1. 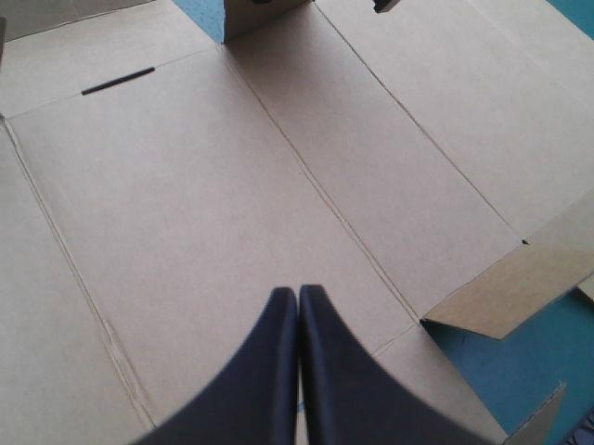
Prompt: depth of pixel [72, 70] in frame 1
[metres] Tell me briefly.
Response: Roughly 0.385 meters from the viewpoint.

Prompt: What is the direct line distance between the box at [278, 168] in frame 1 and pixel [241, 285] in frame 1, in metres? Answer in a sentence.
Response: They're about 0.100 meters apart.

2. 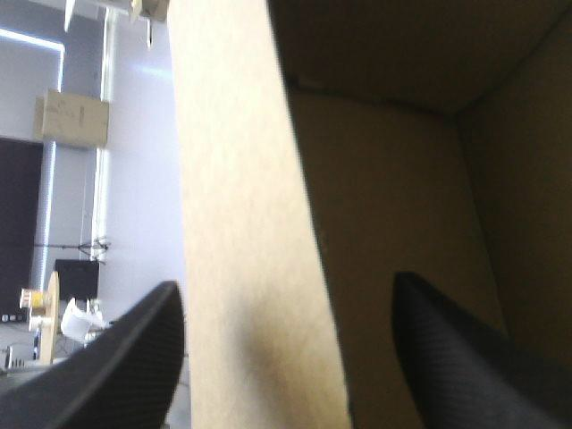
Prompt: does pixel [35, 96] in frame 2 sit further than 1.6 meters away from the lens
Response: Yes

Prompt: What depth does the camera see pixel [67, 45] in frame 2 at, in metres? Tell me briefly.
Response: 3.858 meters or so.

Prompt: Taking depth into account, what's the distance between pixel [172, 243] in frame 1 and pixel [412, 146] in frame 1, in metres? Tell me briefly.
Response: roughly 0.214 meters

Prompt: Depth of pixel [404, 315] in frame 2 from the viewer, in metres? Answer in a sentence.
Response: It's roughly 0.108 meters from the lens.

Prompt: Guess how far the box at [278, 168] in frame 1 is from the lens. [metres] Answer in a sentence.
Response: The box at [278, 168] in frame 1 sits about 0.363 meters away.

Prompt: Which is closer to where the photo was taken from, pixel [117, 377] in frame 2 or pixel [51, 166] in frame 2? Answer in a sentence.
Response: Pixel [117, 377] in frame 2 is in front.

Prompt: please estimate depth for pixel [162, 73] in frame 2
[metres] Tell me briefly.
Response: 2.979 meters or so.

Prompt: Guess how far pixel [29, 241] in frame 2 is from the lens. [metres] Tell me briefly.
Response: 3.350 meters or so.

